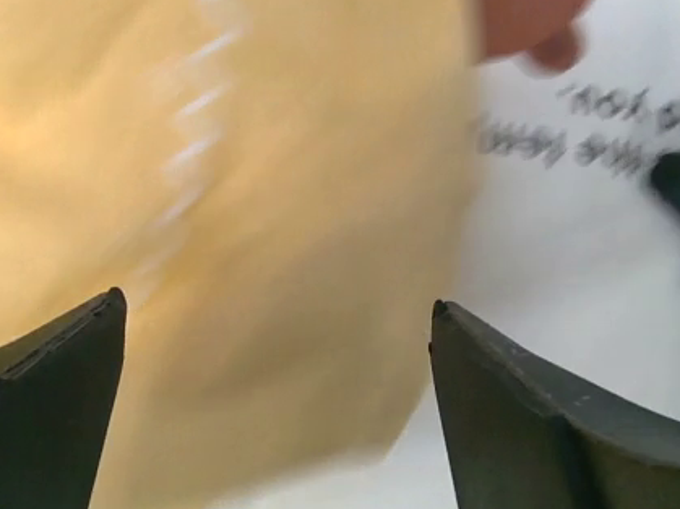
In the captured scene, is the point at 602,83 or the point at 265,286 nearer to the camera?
the point at 265,286

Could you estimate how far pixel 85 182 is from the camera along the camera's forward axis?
17.4 cm

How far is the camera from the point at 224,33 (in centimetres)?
17.6

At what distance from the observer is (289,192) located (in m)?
0.179

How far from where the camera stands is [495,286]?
0.697 ft

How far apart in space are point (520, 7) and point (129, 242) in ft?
0.467

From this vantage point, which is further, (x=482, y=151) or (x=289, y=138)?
(x=482, y=151)

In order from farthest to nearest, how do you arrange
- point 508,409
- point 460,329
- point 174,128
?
1. point 174,128
2. point 460,329
3. point 508,409

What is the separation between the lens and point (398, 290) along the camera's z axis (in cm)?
19.2

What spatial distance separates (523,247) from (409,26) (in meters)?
0.082

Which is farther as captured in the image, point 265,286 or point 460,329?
point 265,286

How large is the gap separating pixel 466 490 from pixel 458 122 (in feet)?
0.363

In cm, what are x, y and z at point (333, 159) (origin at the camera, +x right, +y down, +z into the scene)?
(-0.2, -2.7, 18.1)

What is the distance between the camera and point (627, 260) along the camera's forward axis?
21.9cm

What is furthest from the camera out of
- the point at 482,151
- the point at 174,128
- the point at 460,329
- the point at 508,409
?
the point at 482,151

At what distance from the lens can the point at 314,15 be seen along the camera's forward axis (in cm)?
17.8

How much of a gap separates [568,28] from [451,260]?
85 millimetres

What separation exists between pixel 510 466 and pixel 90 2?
153 mm

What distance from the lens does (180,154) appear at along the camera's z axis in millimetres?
177

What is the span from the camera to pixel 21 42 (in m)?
0.164

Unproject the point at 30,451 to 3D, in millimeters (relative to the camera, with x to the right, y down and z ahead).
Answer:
(-49, 31, 97)

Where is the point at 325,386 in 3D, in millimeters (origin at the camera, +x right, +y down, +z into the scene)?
(-5, 39, 188)
